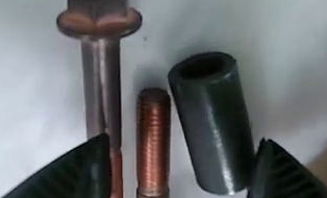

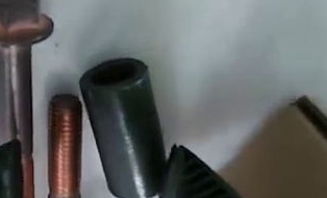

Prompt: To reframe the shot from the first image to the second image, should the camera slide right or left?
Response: right

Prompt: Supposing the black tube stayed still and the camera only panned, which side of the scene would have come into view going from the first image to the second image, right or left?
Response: right

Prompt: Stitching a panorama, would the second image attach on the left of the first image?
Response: no

